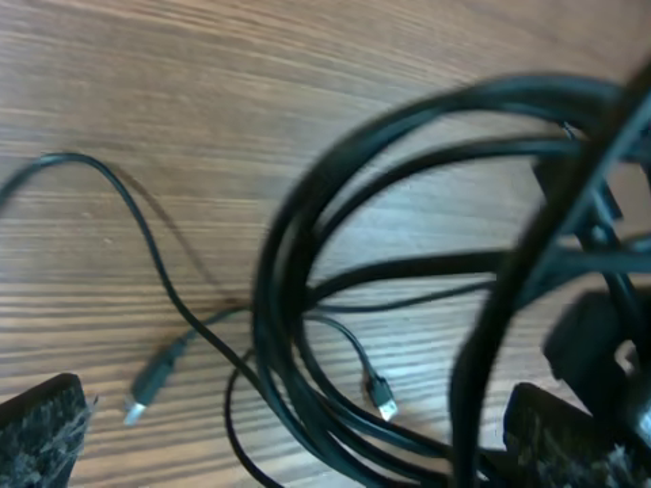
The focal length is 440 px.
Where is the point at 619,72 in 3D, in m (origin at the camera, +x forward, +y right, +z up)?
(0.374, 0.242, 0.142)

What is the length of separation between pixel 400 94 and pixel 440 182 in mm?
66

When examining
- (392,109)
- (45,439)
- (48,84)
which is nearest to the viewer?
(45,439)

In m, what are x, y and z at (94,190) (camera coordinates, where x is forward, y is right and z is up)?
(0.197, -0.107, 0.025)

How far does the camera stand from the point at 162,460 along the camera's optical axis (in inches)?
9.45

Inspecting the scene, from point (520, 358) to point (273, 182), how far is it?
27.9cm

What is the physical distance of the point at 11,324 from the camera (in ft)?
0.624

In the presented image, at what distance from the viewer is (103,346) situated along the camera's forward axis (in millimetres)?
212

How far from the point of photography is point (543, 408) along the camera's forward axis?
85 mm

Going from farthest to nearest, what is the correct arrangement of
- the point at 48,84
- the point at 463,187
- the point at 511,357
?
the point at 511,357
the point at 463,187
the point at 48,84

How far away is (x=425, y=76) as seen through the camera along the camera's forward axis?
0.909 feet

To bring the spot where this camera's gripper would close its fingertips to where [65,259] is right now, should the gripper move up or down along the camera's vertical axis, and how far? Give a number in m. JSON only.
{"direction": "up", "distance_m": 0.027}

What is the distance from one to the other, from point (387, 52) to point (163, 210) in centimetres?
15.8

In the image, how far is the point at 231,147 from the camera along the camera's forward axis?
0.737ft

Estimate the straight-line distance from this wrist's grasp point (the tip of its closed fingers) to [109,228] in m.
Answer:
0.151

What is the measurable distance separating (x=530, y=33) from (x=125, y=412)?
0.356 m

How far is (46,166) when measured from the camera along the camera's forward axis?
0.608 feet

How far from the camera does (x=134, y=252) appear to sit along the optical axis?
0.211 meters

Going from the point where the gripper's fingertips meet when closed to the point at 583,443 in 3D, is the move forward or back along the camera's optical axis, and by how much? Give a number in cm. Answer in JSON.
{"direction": "back", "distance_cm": 2.2}

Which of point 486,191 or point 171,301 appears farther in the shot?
point 486,191

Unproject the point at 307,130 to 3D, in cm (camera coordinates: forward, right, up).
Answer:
(24.5, -1.1, 6.3)

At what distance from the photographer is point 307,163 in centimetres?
24.9

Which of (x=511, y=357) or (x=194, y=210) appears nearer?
(x=194, y=210)

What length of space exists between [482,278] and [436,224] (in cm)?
7.0

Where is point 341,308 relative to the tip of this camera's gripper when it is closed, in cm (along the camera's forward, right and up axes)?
(18.5, 1.6, -0.7)

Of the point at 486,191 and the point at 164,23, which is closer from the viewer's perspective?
the point at 164,23

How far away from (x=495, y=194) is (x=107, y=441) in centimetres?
29.6
